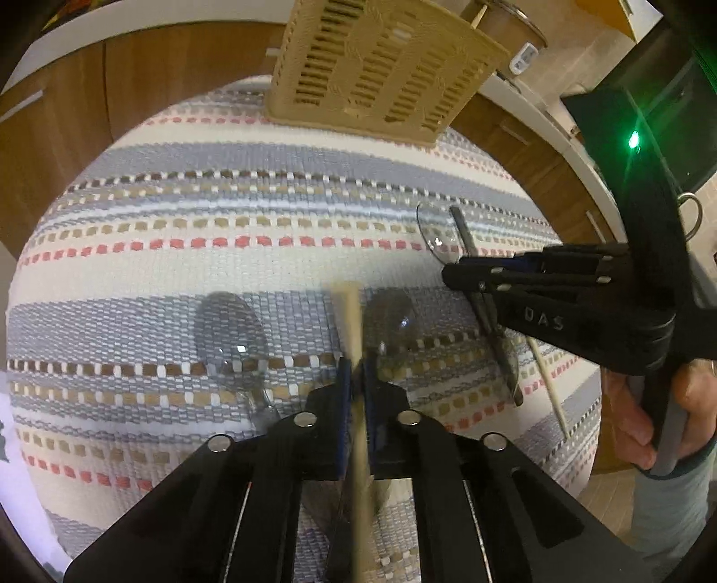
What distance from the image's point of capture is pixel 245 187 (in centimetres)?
16.3

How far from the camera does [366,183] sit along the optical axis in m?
0.206

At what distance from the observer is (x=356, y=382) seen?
121 mm

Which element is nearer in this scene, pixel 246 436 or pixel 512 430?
pixel 246 436

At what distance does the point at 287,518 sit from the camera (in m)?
0.043

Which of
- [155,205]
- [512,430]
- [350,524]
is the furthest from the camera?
[512,430]

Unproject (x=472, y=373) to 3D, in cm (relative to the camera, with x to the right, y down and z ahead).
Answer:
(7.9, 5.2, 17.5)

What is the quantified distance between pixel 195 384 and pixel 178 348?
20mm

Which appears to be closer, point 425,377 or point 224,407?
point 224,407

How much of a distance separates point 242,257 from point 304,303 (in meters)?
0.044

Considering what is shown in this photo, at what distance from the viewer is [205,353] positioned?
0.388 ft

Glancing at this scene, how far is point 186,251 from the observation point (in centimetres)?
13.2

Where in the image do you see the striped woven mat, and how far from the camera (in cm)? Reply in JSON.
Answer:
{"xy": [201, 215], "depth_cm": 14.4}

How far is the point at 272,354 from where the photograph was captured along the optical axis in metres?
0.132

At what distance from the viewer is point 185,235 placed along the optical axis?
0.135m

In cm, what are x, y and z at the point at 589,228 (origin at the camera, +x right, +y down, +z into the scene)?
(69.0, -20.9, 59.0)

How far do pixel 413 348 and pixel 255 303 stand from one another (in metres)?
0.096

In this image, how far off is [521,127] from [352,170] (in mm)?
569
